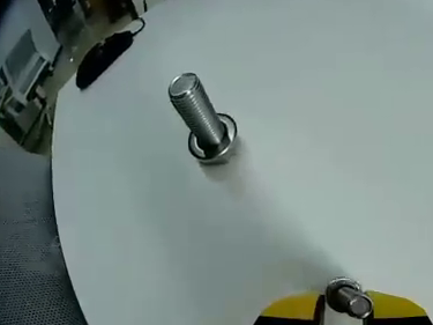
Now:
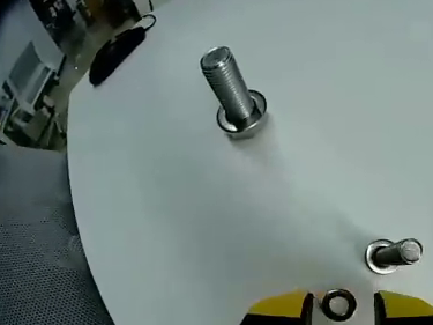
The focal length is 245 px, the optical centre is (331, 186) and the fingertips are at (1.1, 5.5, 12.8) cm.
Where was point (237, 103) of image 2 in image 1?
[207, 129]
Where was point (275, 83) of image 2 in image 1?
[255, 97]
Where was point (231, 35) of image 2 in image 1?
[215, 47]
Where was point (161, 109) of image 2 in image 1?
[140, 123]
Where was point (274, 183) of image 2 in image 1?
[246, 207]
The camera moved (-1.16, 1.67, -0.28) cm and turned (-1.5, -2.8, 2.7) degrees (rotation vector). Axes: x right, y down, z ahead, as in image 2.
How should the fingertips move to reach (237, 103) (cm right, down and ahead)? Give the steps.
Match in image 1: (207, 129)
Lens distortion: too large to triangulate
Estimated depth ≈ 13.5 cm
Right of the camera ≈ -5.8 cm
Down from the camera ≈ -5.1 cm
From the fingertips = (right, down, depth) - fingertips = (-5.8, -5.1, 13.5) - (1.1, 5.5, 12.8) = (-6.9, -10.6, 0.7) cm
Would closing now pinch that exact spot? no
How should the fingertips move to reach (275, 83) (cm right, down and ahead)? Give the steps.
Match in image 1: (255, 97)
Lens distortion: too large to triangulate
Estimated depth ≈ 18.1 cm
Right of the camera ≈ -4.6 cm
Down from the camera ≈ -8.3 cm
From the fingertips = (right, down, depth) - fingertips = (-4.6, -8.3, 18.1) - (1.1, 5.5, 12.8) = (-5.7, -13.8, 5.3) cm
Would closing now pinch that exact spot? no
